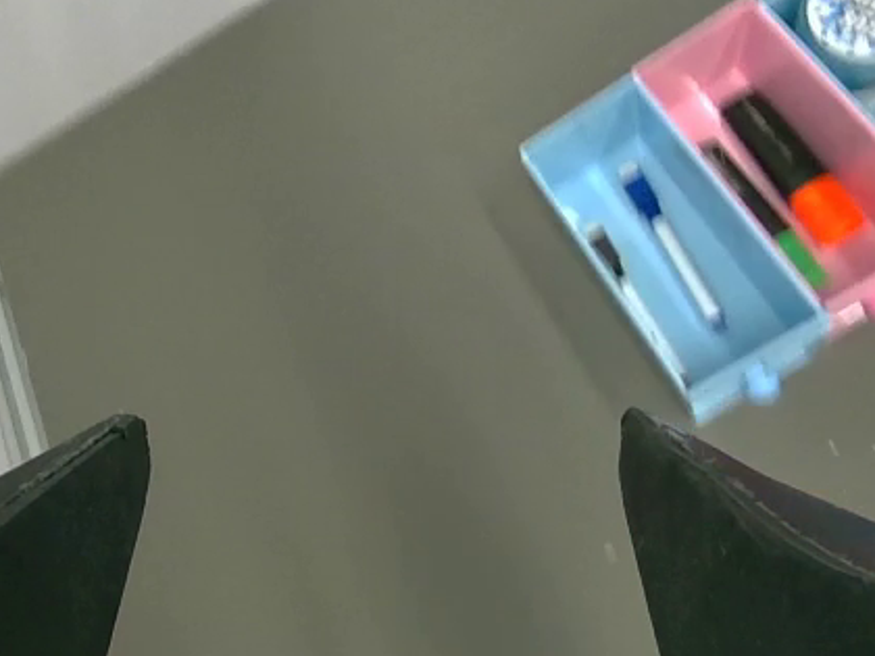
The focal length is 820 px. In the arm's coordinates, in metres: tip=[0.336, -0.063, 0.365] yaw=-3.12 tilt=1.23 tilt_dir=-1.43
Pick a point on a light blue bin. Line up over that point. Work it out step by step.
Light blue bin: pixel (573, 157)
Spot straight below the gripper: (575, 551)
Gap right in the image: about 0.020 m
Gap up in the image: about 0.226 m
Image right, in the arm's axes = (cos(yaw), sin(yaw)) = (cos(-3.12), sin(-3.12)) = (-1.000, -0.022)
Image up, in the arm's axes = (-sin(yaw), cos(yaw)) = (0.022, -1.000)
Move = gap right * image right + gap up * image up = 0.020 * (-1.000, -0.022) + 0.226 * (0.022, -1.000) = (-0.015, -0.226) m
New position = tip + move = (0.336, -0.063) + (-0.015, -0.226) = (0.321, -0.289) m
Distance to move = sqrt((-0.015)^2 + (-0.226)^2) = 0.226 m
Lined up before the move (within 0.02 m)? 0.226 >= 0.02, so no
